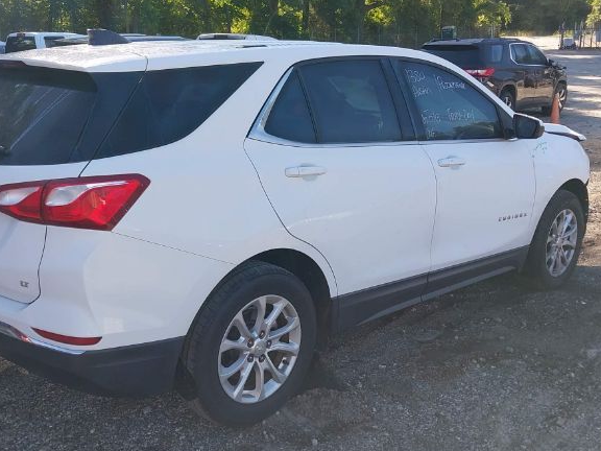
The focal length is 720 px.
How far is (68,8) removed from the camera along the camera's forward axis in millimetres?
27472

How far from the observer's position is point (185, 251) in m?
3.01

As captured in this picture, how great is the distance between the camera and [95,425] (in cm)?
351

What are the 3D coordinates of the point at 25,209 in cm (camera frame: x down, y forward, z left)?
(-7, 287, 112)

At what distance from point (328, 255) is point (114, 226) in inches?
47.6

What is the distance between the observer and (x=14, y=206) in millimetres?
2899

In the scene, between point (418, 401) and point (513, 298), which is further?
point (513, 298)

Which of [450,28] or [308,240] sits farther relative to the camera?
[450,28]

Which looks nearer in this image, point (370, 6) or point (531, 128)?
point (531, 128)

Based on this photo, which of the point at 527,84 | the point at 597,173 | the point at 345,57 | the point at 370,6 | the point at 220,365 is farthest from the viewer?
the point at 370,6

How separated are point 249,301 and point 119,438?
0.92 meters

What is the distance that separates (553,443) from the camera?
11.4 ft

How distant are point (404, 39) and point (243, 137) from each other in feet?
118

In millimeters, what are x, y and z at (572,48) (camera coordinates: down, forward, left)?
(-14965, 61254, -22933)

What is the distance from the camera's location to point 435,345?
4.53m

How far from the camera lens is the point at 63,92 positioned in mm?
3094

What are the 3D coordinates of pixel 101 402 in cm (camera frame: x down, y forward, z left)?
(92, 373, 104)

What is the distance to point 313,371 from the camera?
4095mm

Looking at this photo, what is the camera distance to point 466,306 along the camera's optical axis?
5196 mm

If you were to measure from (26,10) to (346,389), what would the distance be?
28.9m

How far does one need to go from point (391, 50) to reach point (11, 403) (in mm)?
2893

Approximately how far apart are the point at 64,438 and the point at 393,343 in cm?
208

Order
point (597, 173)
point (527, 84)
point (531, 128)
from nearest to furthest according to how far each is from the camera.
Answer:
point (531, 128) → point (597, 173) → point (527, 84)
